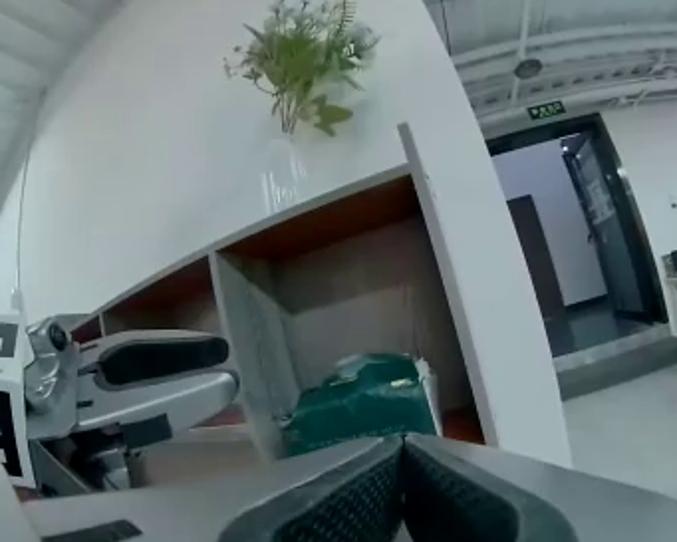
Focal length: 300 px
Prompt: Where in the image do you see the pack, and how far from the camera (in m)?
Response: (354, 402), 0.27 m

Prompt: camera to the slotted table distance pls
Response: can't see any slotted table

